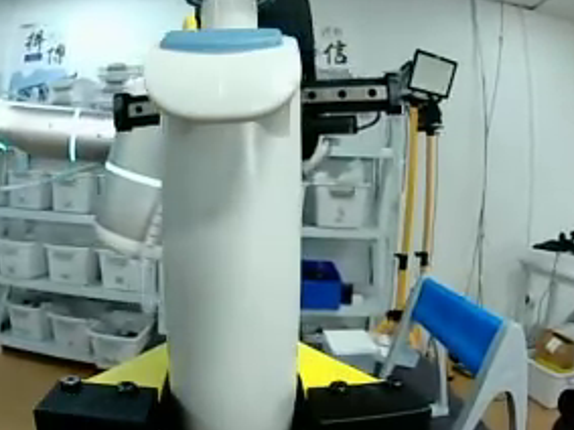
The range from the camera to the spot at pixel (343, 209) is 7.1 feet.
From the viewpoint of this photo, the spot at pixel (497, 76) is 9.0 feet away.
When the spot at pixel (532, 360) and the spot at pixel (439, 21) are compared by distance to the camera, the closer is the spot at pixel (532, 360).
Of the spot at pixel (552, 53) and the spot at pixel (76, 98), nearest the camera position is the spot at pixel (76, 98).
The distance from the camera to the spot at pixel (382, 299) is 8.0 feet.
